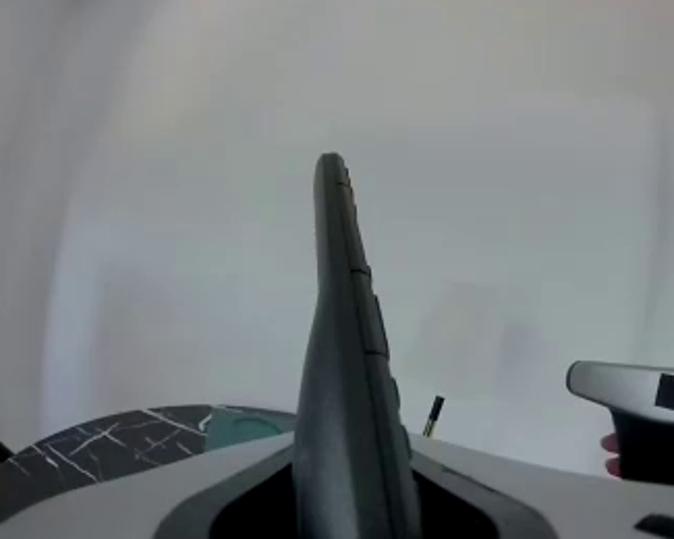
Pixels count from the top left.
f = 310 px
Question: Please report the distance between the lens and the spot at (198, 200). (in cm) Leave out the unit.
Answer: 74.0

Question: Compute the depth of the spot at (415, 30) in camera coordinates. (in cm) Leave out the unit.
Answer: 71.7

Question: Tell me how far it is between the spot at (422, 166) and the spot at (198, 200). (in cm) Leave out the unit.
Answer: 55.3

